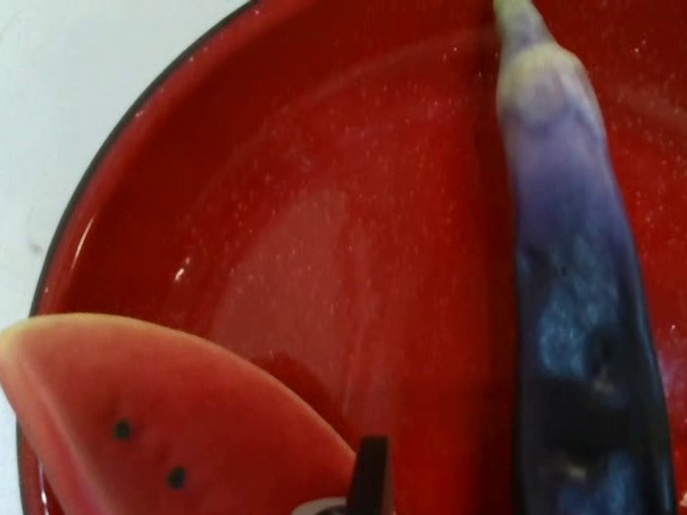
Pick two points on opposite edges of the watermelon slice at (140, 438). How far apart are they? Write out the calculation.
Real size ≈ 5.3 cm
Opposite edges: (58, 501), (244, 360)
Size in pixels = √((244 - 58)² + (501 - 360)²) = 233 px
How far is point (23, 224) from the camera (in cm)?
24.9
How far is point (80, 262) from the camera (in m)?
0.211
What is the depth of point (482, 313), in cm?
22.8
